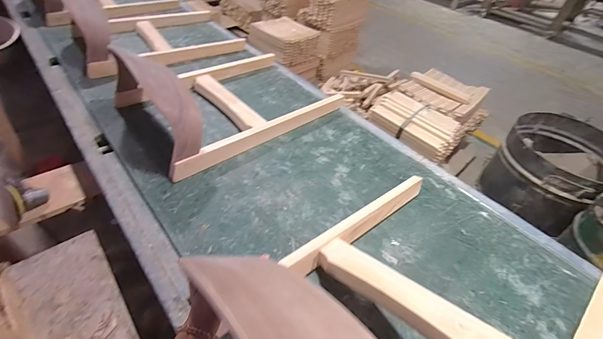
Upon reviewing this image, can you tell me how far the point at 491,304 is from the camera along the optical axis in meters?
0.713

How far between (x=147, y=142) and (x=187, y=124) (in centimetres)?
24.8

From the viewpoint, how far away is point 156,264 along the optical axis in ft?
2.359

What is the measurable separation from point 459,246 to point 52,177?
1261mm

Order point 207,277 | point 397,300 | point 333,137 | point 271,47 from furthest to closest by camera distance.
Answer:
point 271,47 > point 333,137 > point 397,300 > point 207,277

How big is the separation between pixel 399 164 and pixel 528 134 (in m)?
1.210

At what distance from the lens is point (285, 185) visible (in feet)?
3.092

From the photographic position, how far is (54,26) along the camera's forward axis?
1595mm

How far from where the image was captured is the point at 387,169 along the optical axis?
3.405 feet

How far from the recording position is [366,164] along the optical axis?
104.8cm

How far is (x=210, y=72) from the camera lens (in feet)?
4.488

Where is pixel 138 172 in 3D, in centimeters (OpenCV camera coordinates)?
(-48.8, 1.1, 92.8)

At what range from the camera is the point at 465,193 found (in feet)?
3.186

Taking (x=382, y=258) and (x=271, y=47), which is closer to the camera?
(x=382, y=258)

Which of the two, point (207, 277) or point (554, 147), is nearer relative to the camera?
point (207, 277)

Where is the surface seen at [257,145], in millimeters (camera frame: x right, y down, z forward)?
(-150, -84, 1063)

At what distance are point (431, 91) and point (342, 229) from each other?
139.0 cm

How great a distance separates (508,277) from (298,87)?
1.039 metres

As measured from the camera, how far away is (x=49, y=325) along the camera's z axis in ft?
2.073

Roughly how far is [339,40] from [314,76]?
325 mm

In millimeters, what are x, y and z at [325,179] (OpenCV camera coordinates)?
(77, 33, 969)

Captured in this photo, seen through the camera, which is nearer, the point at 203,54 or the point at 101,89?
the point at 101,89

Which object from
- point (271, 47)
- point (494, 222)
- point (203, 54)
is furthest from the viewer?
point (271, 47)
